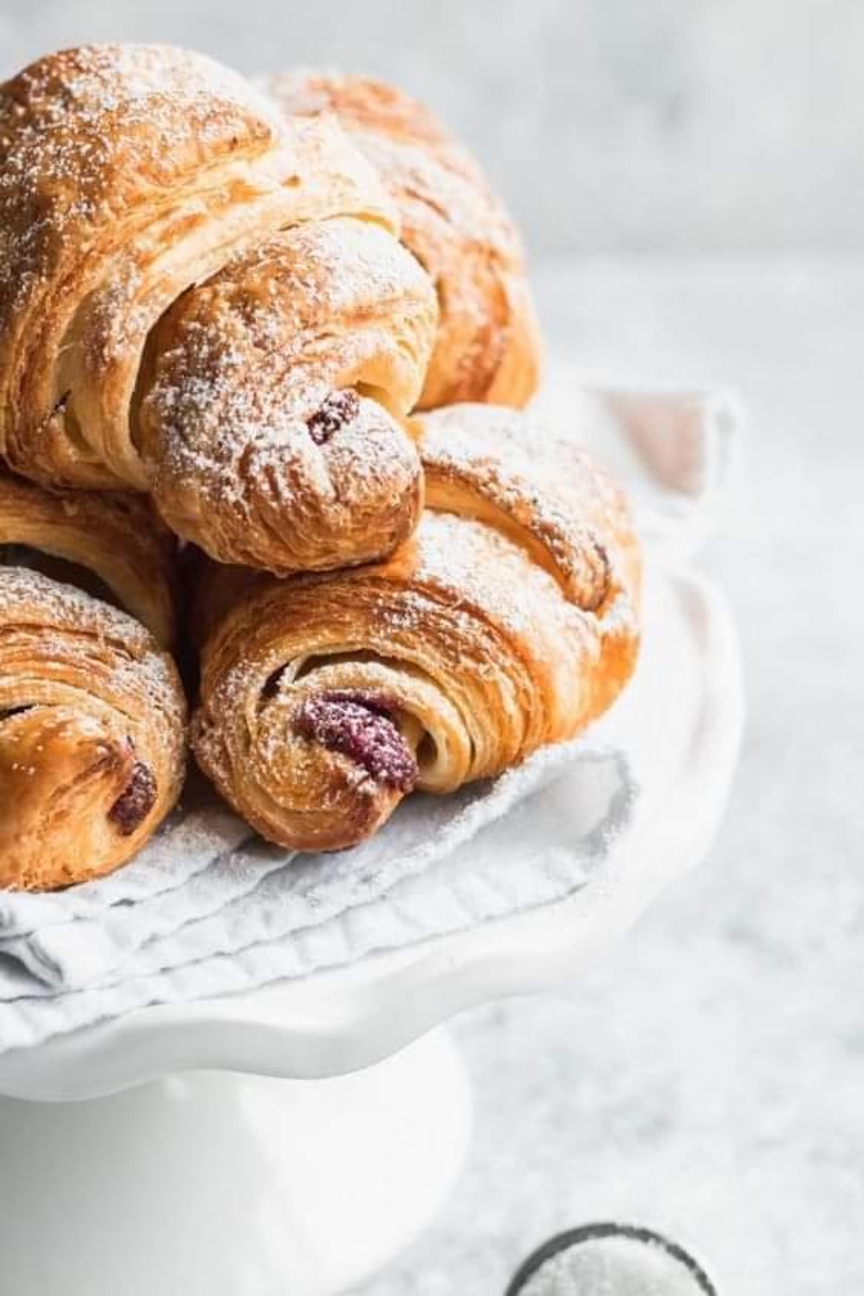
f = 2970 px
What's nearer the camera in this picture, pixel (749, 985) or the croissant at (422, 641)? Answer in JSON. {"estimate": "croissant at (422, 641)"}
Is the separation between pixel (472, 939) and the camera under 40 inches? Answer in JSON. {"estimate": true}
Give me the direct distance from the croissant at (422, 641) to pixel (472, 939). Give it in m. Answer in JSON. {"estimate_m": 0.060}
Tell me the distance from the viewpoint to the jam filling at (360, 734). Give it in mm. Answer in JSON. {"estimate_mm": 558}
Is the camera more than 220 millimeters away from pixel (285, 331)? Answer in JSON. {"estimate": true}
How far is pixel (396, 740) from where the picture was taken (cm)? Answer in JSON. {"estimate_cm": 56.1}
